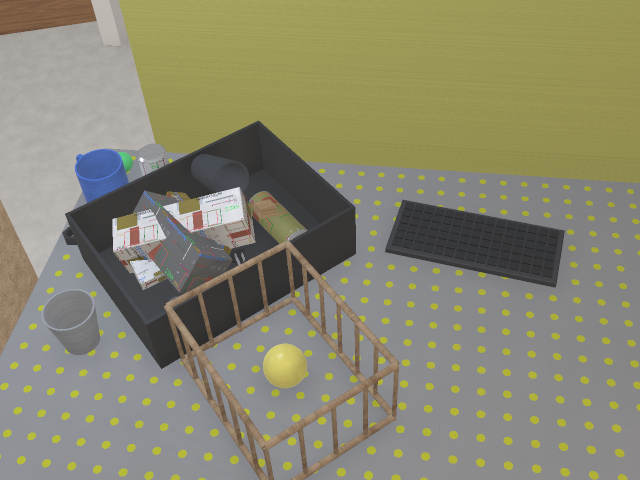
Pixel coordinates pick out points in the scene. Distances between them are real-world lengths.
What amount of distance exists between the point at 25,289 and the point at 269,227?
34.76 inches

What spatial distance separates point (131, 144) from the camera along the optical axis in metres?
3.03

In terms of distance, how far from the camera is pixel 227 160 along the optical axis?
1.37 meters

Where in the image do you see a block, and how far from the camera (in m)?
[265, 209], 1.385 m

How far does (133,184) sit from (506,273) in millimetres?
675

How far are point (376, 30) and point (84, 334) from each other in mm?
873

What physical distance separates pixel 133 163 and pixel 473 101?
757 millimetres

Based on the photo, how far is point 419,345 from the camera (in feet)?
4.19

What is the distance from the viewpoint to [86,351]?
128.8cm

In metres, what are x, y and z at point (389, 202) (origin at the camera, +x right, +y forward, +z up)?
(0.133, 1.501, 0.072)

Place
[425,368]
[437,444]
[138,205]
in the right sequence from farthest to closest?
[138,205], [425,368], [437,444]

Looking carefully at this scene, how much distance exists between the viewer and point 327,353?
4.176ft

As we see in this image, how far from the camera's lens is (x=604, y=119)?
1738mm

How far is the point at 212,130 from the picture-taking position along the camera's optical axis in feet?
6.33

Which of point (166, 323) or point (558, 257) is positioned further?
point (558, 257)

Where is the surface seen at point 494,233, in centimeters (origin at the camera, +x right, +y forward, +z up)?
(31.5, 141.4, 1.2)

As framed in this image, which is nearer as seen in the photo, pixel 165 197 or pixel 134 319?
pixel 134 319

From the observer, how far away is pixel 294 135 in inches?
74.90
